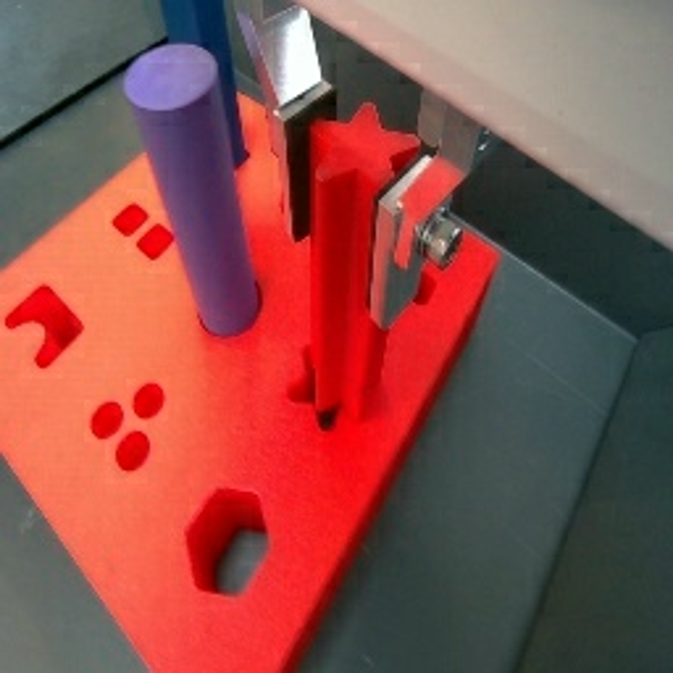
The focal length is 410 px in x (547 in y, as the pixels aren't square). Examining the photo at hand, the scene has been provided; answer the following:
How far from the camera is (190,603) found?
163mm

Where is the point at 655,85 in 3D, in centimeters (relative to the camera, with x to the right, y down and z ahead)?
(4.6, -2.6, 5.7)

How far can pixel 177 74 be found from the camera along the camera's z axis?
145 mm

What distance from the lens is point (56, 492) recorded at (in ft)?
0.598

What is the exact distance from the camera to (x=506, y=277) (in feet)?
0.987

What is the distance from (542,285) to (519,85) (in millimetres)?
262

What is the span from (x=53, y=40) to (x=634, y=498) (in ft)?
1.751

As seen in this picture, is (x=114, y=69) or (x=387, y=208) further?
(x=114, y=69)

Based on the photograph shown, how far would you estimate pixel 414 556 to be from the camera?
218 millimetres

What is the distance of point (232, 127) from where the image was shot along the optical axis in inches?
10.26

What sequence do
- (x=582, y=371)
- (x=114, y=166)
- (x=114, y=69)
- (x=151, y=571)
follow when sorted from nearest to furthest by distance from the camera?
1. (x=151, y=571)
2. (x=582, y=371)
3. (x=114, y=166)
4. (x=114, y=69)

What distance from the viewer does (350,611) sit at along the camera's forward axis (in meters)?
0.207

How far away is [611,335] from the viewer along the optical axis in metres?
0.278

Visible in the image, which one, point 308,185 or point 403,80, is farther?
point 403,80

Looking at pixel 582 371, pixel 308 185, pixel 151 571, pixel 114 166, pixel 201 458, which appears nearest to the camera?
pixel 308 185

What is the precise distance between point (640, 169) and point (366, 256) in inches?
3.15

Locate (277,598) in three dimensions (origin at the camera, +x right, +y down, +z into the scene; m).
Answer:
(-0.021, 0.079, 0.164)

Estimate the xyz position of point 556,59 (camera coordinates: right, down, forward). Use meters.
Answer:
(0.035, -0.032, 0.063)

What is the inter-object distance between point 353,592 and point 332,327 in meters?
0.115

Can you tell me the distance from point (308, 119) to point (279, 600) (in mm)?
136

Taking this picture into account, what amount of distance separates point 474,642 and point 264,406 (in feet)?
0.445

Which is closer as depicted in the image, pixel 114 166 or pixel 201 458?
pixel 201 458

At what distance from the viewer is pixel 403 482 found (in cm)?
23.6
